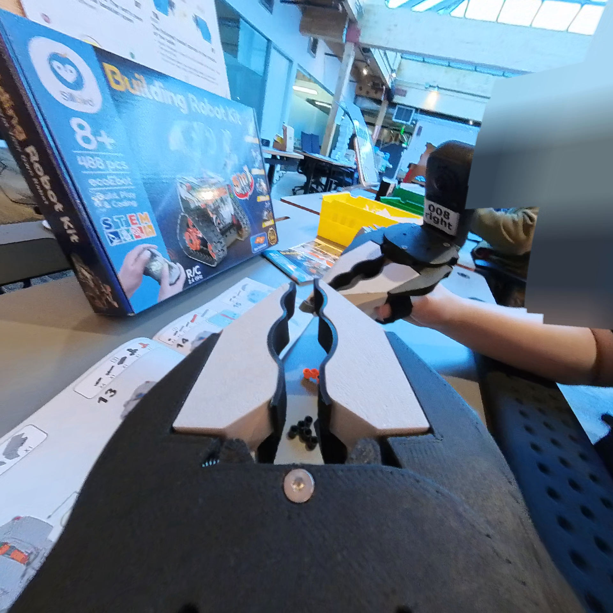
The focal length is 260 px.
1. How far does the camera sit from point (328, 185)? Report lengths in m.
4.888 m or so.
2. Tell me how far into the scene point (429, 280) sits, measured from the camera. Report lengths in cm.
22.8 cm, roughly.
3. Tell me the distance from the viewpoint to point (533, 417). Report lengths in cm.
About 27.2 cm from the camera.
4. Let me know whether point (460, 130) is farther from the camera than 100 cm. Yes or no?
Yes.
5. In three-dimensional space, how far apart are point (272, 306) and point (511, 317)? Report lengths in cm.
I'd say 35.2 cm.
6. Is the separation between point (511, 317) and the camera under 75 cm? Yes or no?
Yes.
